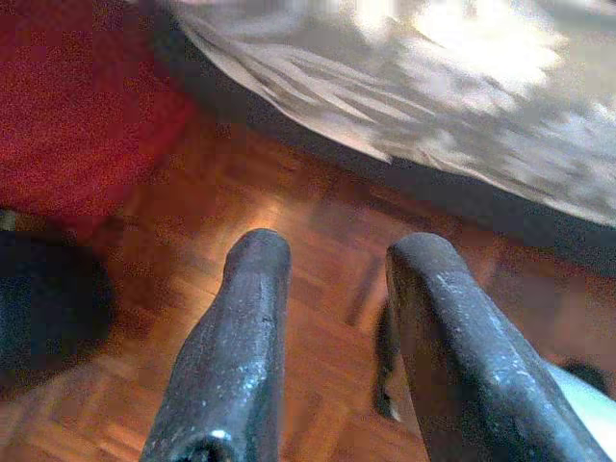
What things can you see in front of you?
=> Gripper fingers, parquet floor, floral-patterned surface, red fabric, dark object
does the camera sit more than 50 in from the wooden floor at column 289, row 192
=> Nope.
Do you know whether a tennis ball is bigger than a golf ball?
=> Yes, a tennis ball is bigger than a golf ball.
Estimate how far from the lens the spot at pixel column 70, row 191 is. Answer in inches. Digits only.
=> 21.4
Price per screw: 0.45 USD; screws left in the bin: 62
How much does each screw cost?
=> Each screw costs 0.45 USD.
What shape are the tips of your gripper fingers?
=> Rounded
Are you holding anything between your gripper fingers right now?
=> No, my gripper fingers are open with nothing held between them.
